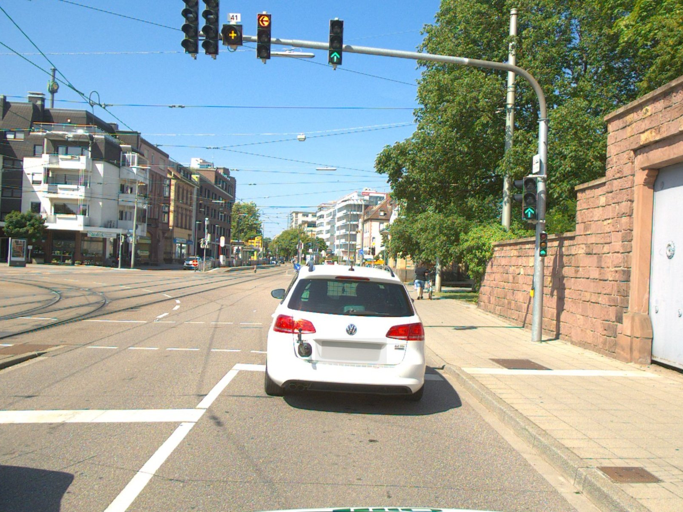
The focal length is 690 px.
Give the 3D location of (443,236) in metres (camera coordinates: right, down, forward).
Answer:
(5.67, -1.06, 38.29)

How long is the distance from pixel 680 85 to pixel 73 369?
9.04 metres

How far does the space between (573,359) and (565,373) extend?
1.58 meters

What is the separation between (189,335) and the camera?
13.2 metres

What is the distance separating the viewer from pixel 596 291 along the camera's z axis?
1239cm

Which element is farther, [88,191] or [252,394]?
[88,191]

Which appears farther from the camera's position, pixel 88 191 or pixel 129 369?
pixel 88 191

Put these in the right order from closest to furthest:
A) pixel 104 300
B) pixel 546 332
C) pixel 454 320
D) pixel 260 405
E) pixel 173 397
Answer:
pixel 260 405, pixel 173 397, pixel 546 332, pixel 454 320, pixel 104 300

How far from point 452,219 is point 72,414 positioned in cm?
3232

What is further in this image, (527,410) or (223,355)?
(223,355)

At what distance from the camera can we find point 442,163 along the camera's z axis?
987 inches

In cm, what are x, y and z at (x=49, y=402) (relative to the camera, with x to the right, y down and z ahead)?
(-302, 145, 720)

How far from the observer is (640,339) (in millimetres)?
10638

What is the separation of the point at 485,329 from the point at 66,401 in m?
10.8

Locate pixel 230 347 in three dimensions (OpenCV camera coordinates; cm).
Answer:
(-186, 147, 1163)

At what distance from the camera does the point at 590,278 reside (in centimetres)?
1267

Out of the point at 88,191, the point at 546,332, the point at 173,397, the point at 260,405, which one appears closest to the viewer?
the point at 260,405

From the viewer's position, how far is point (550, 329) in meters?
14.9

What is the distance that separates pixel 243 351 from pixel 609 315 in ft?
20.2

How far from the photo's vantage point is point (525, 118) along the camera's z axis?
26.0 m

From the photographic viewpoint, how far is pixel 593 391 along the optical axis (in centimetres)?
799

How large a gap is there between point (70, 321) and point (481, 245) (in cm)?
1193

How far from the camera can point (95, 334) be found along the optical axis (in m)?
13.2
